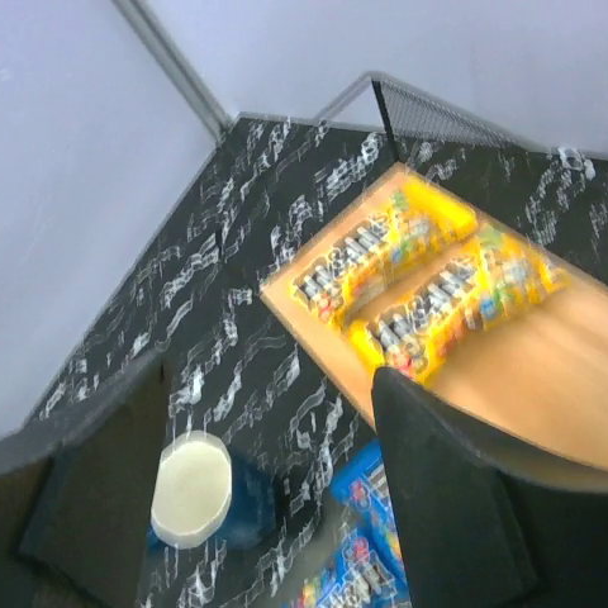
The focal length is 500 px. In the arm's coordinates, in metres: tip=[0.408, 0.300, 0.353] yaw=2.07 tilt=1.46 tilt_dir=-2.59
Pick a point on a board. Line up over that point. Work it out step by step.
Board: pixel (569, 376)
Where the gripper would land: (454, 535)
Offset right in the image: about 0.099 m
Offset up in the image: about 0.050 m
Image right, in the arm's axes = (cos(yaw), sin(yaw)) = (cos(2.07), sin(2.07)) = (-0.479, 0.878)
Image up, in the arm's axes = (-sin(yaw), cos(yaw)) = (-0.878, -0.479)
Move = offset right * image right + offset up * image up = 0.099 * (-0.479, 0.878) + 0.050 * (-0.878, -0.479) = (-0.091, 0.063) m
New position = tip + move = (0.408, 0.300) + (-0.091, 0.063) = (0.317, 0.363) m
Length of the move = sqrt((-0.091)^2 + 0.063^2) = 0.111 m
Lined up before the move (within 0.02 m)? 0.111 >= 0.02, so no
